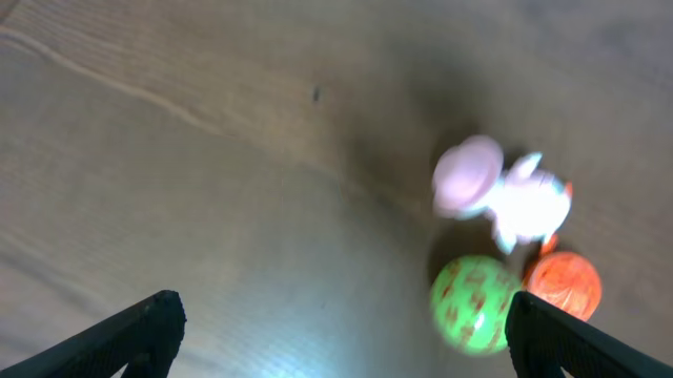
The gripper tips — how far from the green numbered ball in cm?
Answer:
17.1 centimetres.
